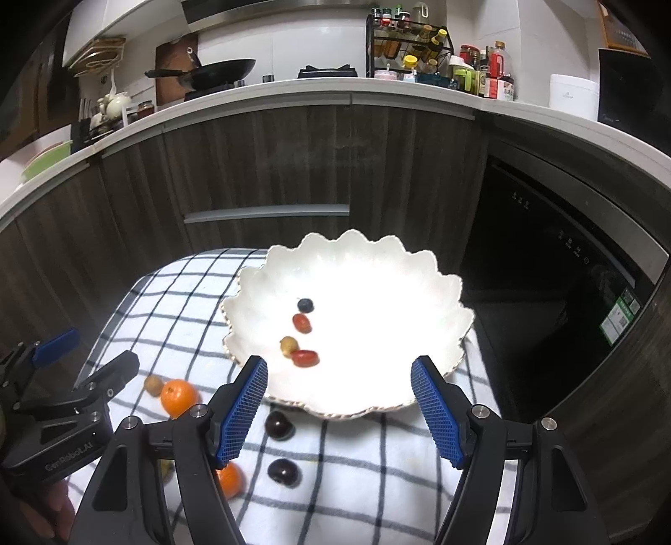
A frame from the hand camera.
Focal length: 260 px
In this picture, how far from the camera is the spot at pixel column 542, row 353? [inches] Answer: ~16.3 in
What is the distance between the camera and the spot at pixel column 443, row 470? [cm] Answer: ~18.0 cm
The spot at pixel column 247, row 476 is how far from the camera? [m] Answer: ~0.191 m
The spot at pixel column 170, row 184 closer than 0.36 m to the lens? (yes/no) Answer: No
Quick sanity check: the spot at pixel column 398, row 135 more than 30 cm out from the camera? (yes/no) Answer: Yes
